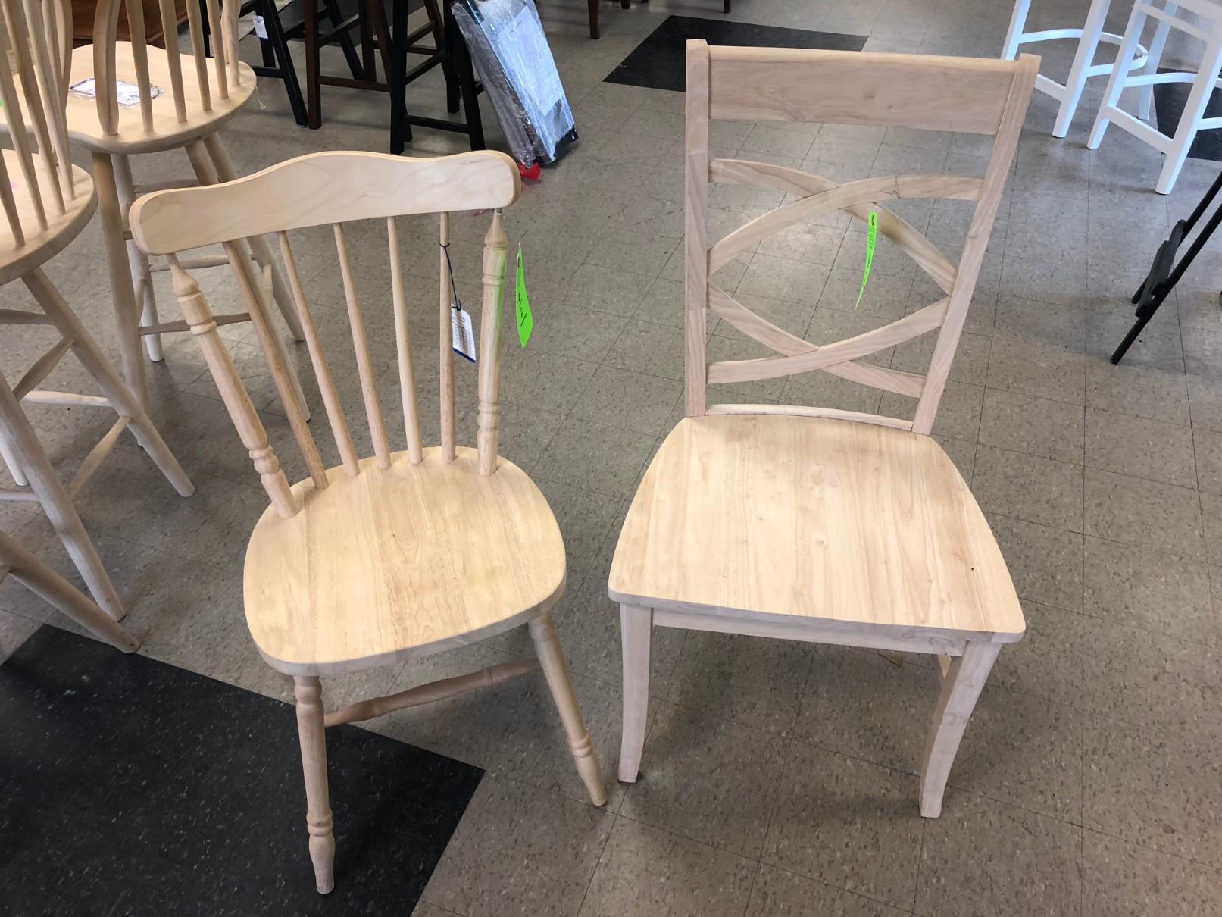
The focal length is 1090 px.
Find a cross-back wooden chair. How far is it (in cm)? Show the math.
Position in the image: (823, 468)
Opposite edges: (853, 53), (920, 805)
Size in pixels = √((920 − 853)² + (805 − 53)²) = 755 px
Actual size ≈ 86.4 cm
Depth = focal length × actual size ÷ size in pixels = 1090 × 86.4 ÷ 755 = 124.7 cm
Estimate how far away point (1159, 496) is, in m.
1.844
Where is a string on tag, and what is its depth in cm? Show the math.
Position in the image: (458, 317)
Opposite edges: (444, 243), (467, 360)
Size in pixels = √((467 − 444)² + (360 − 243)²) = 119 px
Actual size ≈ 14.3 cm
Depth = focal length × actual size ÷ size in pixels = 1090 × 14.3 ÷ 119 = 131.0 cm
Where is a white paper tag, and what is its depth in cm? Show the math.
Position in the image: (120, 92)
Opposite edges: (69, 87), (159, 95)
Size in pixels = √((159 − 69)² + (95 − 87)²) = 90 px
Actual size ≈ 14.0 cm
Depth = focal length × actual size ÷ size in pixels = 1090 × 14.0 ÷ 90 = 169.6 cm
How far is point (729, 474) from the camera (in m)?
1.336
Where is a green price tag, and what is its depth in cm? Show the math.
Position in the image: (522, 303)
Opposite edges: (518, 246), (524, 348)
Size in pixels = √((524 − 518)² + (348 − 246)²) = 102 px
Actual size ≈ 12.3 cm
Depth = focal length × actual size ÷ size in pixels = 1090 × 12.3 ÷ 102 = 131.4 cm
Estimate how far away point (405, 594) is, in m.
1.229
